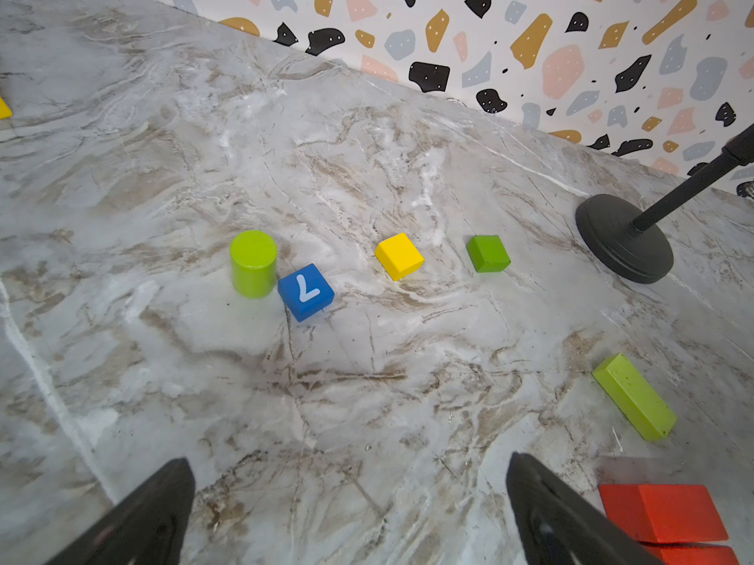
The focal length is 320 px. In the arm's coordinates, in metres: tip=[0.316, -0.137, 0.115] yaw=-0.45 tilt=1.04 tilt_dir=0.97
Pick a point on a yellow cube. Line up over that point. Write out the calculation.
Yellow cube: pixel (399, 255)
Where the gripper would land: (302, 495)
Error right in the image ≈ 0.064 m
Error up in the image ≈ 0.161 m
Image right, in the arm's axes = (cos(yaw), sin(yaw)) = (cos(-0.45), sin(-0.45)) = (0.900, -0.435)
Image up, in the arm's axes = (-sin(yaw), cos(yaw)) = (0.435, 0.900)
Move = error right × image right + error up × image up = 0.064 × (0.900, -0.435) + 0.161 × (0.435, 0.900) = (0.128, 0.117) m
Goal = tip + move = (0.316, -0.137) + (0.128, 0.117) = (0.444, -0.020) m
Length of the move = √(0.128² + 0.117²) = 0.173 m
Lined up to begin with (within 0.02 m)? 0.173 ≥ 0.02, so no
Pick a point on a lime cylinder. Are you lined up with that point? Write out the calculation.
Lime cylinder: pixel (253, 263)
Where the gripper would land: (302, 495)
Error right in the image ≈ -0.045 m
Error up in the image ≈ 0.117 m
Image right, in the arm's axes = (cos(yaw), sin(yaw)) = (cos(-0.45), sin(-0.45)) = (0.900, -0.435)
Image up, in the arm's axes = (-sin(yaw), cos(yaw)) = (0.435, 0.900)
Move = error right × image right + error up × image up = -0.045 × (0.900, -0.435) + 0.117 × (0.435, 0.900) = (0.010, 0.125) m
Goal = tip + move = (0.316, -0.137) + (0.010, 0.125) = (0.326, -0.012) m
Length of the move = √(0.010² + 0.125²) = 0.125 m
Lined up (within 0.02 m)? 0.125 ≥ 0.02, so no
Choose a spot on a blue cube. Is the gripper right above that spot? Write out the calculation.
Blue cube: pixel (307, 292)
Where the gripper would land: (302, 495)
Error right in the image ≈ -0.008 m
Error up in the image ≈ 0.116 m
Image right, in the arm's axes = (cos(yaw), sin(yaw)) = (cos(-0.45), sin(-0.45)) = (0.900, -0.435)
Image up, in the arm's axes = (-sin(yaw), cos(yaw)) = (0.435, 0.900)
Move = error right × image right + error up × image up = -0.008 × (0.900, -0.435) + 0.116 × (0.435, 0.900) = (0.043, 0.108) m
Goal = tip + move = (0.316, -0.137) + (0.043, 0.108) = (0.359, -0.029) m
Length of the move = √(0.043² + 0.108²) = 0.116 m
Lined up (within 0.02 m)? 0.116 ≥ 0.02, so no
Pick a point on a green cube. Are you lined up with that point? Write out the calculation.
Green cube: pixel (487, 253)
Where the gripper would land: (302, 495)
Error right in the image ≈ 0.152 m
Error up in the image ≈ 0.179 m
Image right, in the arm's axes = (cos(yaw), sin(yaw)) = (cos(-0.45), sin(-0.45)) = (0.900, -0.435)
Image up, in the arm's axes = (-sin(yaw), cos(yaw)) = (0.435, 0.900)
Move = error right × image right + error up × image up = 0.152 × (0.900, -0.435) + 0.179 × (0.435, 0.900) = (0.215, 0.095) m
Goal = tip + move = (0.316, -0.137) + (0.215, 0.095) = (0.531, -0.042) m
Length of the move = √(0.215² + 0.095²) = 0.235 m
Lined up (within 0.02 m)? 0.235 ≥ 0.02, so no
